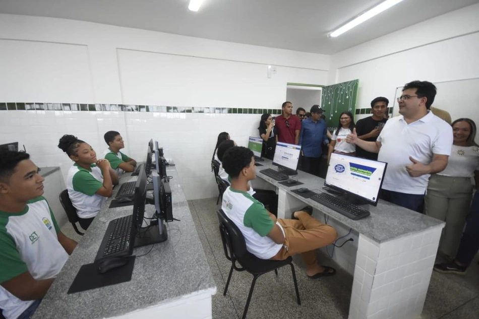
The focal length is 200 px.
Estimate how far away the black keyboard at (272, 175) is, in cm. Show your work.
Endpoints: (259, 171), (288, 177)
Real size ~ 38.3 cm
Size in pixels = sqrt((288 - 259)**2 + (177 - 171)**2) = 30 px
Depth = focal length * real size / size in pixels = 200 * 38.3 / 30 = 255.3 cm
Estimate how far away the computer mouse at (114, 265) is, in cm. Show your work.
Endpoints: (98, 269), (127, 258)
Real size ~ 15.4 cm
Size in pixels = sqrt((127 - 98)**2 + (269 - 258)**2) = 31 px
Depth = focal length * real size / size in pixels = 200 * 15.4 / 31 = 99.4 cm
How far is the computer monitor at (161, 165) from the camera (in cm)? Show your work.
Endpoints: (159, 148), (164, 178)
Real size ~ 33.5 cm
Size in pixels = sqrt((164 - 159)**2 + (178 - 148)**2) = 30 px
Depth = focal length * real size / size in pixels = 200 * 33.5 / 30 = 223.3 cm
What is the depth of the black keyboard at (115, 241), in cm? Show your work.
Endpoints: (133, 215), (95, 261)
Real size ~ 35.2 cm
Size in pixels = sqrt((133 - 95)**2 + (261 - 215)**2) = 60 px
Depth = focal length * real size / size in pixels = 200 * 35.2 / 60 = 117.3 cm
